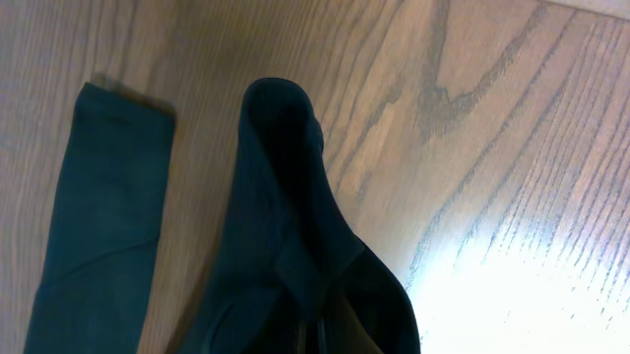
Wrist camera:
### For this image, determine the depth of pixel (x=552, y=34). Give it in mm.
around 204 mm

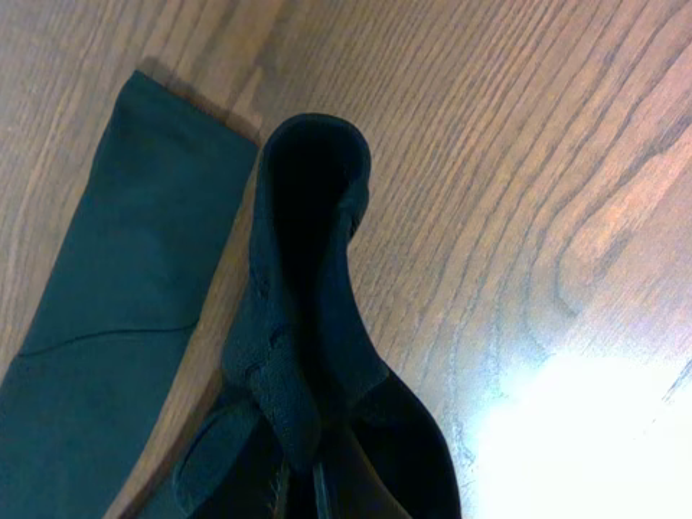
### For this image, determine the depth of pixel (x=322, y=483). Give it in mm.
around 61 mm

